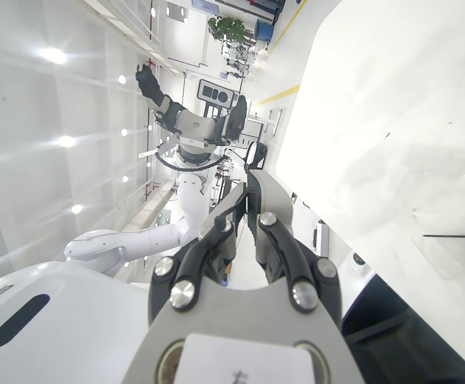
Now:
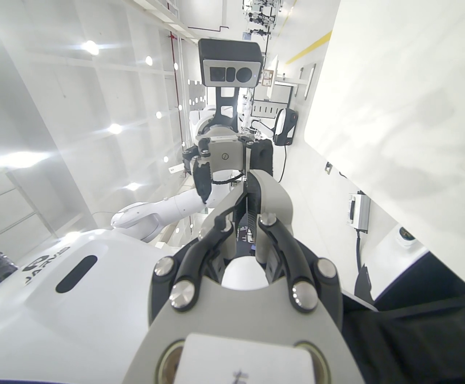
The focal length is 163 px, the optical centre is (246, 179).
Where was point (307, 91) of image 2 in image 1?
[275, 129]
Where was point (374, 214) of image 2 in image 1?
[333, 242]
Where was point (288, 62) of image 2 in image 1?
[259, 103]
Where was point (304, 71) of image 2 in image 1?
[273, 113]
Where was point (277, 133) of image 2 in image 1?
[248, 162]
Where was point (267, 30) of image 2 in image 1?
[242, 74]
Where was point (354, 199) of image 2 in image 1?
[315, 228]
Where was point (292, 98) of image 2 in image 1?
[262, 134]
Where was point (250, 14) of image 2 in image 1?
[227, 59]
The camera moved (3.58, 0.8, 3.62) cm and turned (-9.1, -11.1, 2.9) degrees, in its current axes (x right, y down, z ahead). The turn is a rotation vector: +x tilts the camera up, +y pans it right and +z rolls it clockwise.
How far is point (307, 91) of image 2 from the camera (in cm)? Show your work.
Same point in image 1: (275, 129)
Lens distortion: small
Corrected for the turn = (275, 129) rotated by (9.1, 11.1, -2.9) degrees = (309, 93)
Parallax in x = 309 − 307 = 2 px, too small to triangulate
Depth by eye ≈ 257.6 cm
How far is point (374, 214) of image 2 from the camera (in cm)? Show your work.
Same point in image 1: (333, 242)
Lens distortion: small
Corrected for the turn = (333, 242) rotated by (9.1, 11.1, -2.9) degrees = (376, 214)
Parallax in x = 376 − 374 = 2 px, too small to triangulate
Depth by eye ≈ 103.8 cm
